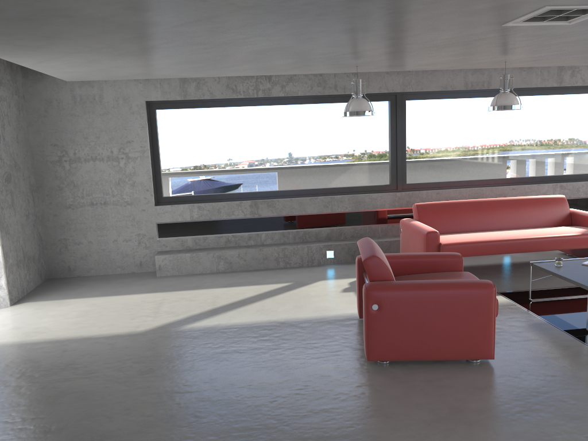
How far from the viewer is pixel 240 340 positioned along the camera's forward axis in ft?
15.8

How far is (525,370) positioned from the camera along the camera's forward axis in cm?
397

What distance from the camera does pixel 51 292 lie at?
6667 mm

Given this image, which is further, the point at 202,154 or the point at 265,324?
the point at 202,154

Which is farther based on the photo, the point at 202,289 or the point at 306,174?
the point at 306,174

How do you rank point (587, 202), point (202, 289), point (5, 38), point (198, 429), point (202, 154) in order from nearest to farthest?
point (198, 429) < point (5, 38) < point (202, 289) < point (202, 154) < point (587, 202)

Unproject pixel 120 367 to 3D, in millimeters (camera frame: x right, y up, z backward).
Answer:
(-1476, -1251, -4342)

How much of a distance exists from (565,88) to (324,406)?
6.76m

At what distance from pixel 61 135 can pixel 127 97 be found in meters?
1.06

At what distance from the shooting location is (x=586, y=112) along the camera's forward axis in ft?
26.5

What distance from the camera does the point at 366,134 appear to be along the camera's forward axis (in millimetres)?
7720

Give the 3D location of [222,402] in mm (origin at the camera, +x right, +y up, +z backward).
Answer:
(-516, -1317, -3678)

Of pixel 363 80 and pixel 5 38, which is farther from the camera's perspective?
pixel 363 80

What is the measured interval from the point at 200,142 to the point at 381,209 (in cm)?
289

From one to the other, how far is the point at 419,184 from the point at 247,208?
2.68m

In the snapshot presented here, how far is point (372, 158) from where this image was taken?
7790 mm

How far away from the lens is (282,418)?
3436 millimetres

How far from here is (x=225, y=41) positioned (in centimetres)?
401

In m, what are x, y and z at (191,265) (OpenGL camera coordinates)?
(-1.46, -0.64, -7.26)

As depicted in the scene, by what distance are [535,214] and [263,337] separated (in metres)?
4.50

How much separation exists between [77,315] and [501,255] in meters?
5.86

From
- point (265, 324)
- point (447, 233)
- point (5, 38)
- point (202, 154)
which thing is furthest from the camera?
point (202, 154)

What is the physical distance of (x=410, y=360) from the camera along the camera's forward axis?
13.5 ft
